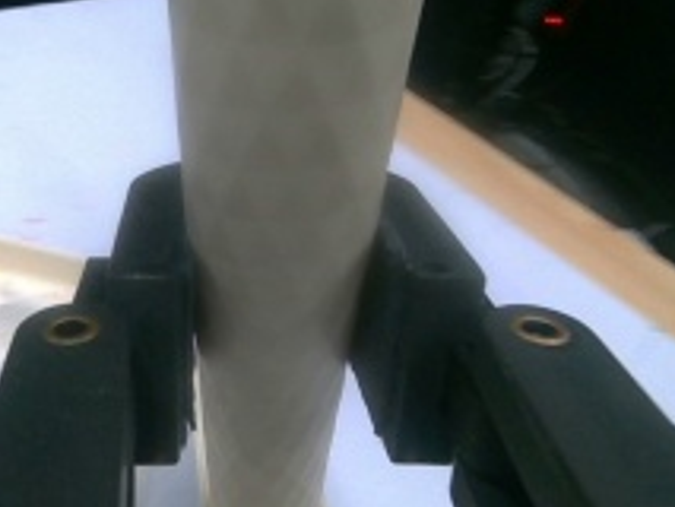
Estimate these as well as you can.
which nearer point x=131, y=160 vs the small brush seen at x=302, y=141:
small brush seen at x=302, y=141
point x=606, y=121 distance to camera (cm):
181.3
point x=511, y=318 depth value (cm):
7.9
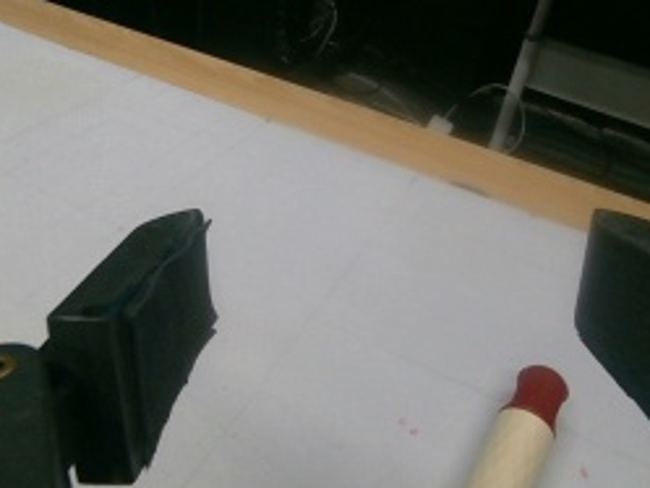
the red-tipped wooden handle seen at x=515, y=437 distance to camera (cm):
21.2
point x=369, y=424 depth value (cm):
23.8
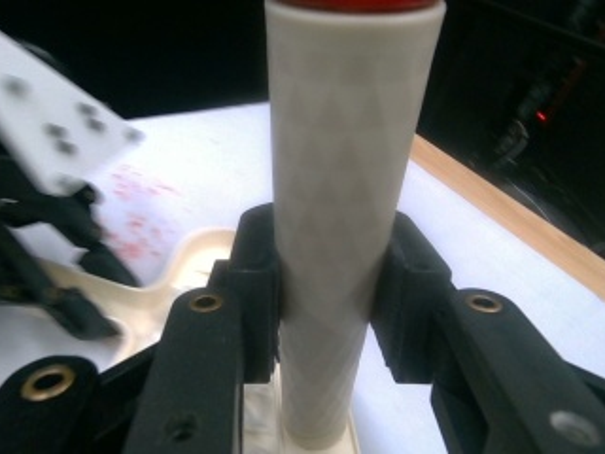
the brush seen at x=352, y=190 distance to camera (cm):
7.1
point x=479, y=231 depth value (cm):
39.7
